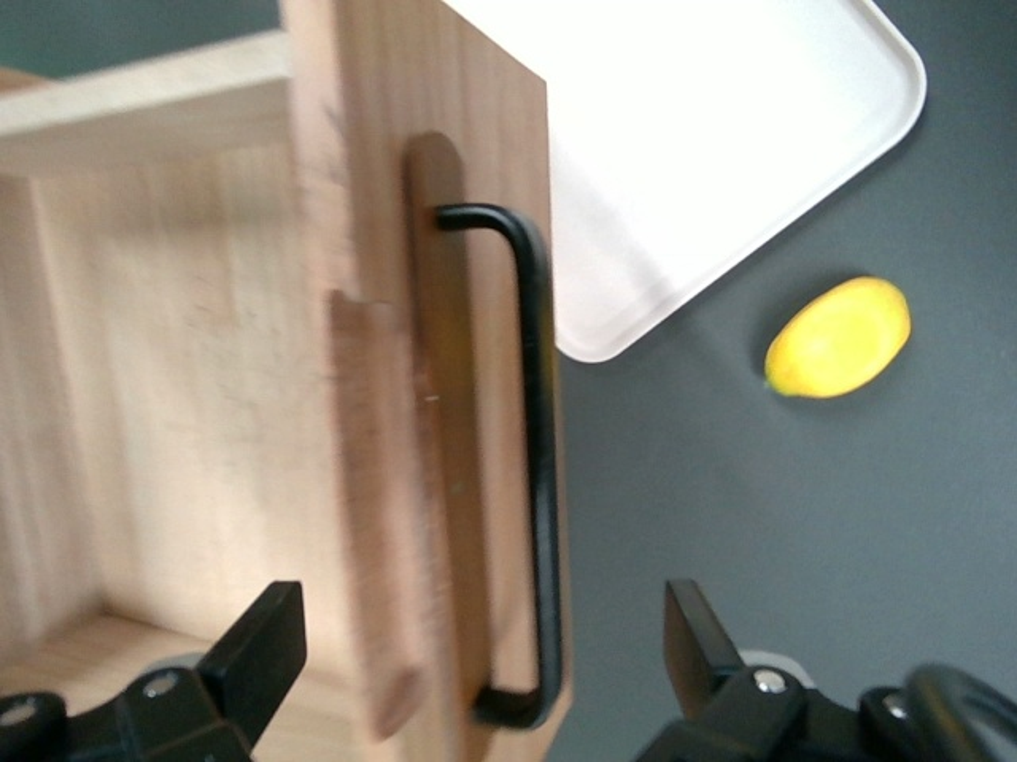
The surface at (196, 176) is 9 in above the table.
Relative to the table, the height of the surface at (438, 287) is 11 in.
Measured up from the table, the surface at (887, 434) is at 0 in.
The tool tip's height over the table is 12 in.
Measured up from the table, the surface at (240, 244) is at 9 in.
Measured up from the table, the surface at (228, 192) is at 9 in.
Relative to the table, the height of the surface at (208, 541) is 9 in.
